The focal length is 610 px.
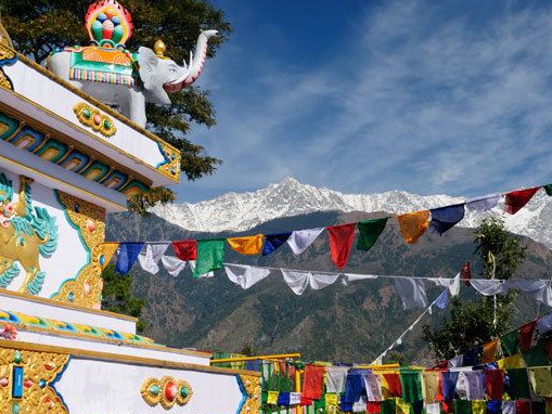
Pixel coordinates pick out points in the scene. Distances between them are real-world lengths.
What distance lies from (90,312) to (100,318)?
6.9 inches

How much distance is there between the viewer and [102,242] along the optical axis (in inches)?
368

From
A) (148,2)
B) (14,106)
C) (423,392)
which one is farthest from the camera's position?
(148,2)

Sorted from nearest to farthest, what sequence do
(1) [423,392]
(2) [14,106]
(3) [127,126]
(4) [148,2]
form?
(2) [14,106] < (3) [127,126] < (1) [423,392] < (4) [148,2]

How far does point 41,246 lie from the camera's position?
8008 mm

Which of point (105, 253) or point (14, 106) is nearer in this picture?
point (14, 106)

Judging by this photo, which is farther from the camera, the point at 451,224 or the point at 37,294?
the point at 451,224

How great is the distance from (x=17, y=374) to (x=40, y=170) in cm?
387

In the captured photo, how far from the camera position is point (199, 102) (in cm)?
2116

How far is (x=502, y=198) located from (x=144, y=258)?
651 cm

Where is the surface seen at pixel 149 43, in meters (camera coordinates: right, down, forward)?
(-4.11, -5.29, 19.82)

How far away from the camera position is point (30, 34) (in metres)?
17.9

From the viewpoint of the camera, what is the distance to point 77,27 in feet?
60.3

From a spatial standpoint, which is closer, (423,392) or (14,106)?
(14,106)

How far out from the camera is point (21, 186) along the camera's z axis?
25.9 feet

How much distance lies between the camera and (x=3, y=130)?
749cm

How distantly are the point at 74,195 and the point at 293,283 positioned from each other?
14.8 ft

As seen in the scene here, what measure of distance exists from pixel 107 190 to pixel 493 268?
19699mm

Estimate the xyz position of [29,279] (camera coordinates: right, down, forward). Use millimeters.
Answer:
(-3107, 911, 7645)

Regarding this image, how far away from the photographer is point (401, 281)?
1118 cm

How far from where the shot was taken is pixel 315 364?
11.2 meters

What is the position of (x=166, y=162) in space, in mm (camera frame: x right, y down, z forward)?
(-1793, -735, 9976)

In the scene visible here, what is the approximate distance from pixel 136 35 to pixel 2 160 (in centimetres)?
1273
